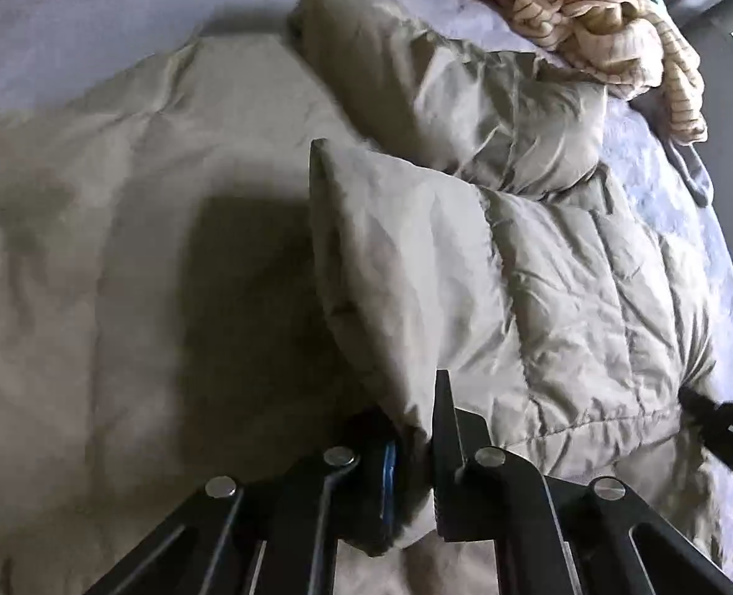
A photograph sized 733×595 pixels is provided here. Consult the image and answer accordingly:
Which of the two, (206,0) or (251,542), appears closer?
(251,542)

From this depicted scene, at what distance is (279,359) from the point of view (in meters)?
0.124

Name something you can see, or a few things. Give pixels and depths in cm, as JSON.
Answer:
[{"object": "cream striped garment", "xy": [586, 3], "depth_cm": 31.5}, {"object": "beige puffer jacket", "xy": [537, 263], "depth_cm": 17.3}]

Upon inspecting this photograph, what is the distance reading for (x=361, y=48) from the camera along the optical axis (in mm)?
160

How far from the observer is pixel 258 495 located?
0.075 meters

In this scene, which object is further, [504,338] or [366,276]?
[504,338]

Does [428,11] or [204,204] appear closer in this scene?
[204,204]

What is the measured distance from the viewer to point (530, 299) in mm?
165

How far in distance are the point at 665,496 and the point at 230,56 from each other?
0.381m

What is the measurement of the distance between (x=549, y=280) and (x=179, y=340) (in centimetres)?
16.3

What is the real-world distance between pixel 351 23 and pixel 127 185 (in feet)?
0.433

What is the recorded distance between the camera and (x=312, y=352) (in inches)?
5.06

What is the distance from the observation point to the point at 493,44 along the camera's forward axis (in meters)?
0.336

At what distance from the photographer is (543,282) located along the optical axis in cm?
17.0

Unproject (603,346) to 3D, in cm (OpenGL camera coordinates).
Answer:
(12.6, -2.8, -17.5)

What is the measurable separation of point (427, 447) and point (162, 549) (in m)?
0.072

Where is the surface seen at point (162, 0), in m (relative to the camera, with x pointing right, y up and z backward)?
(-0.154, 0.202, -0.178)

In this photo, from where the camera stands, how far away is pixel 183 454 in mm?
102
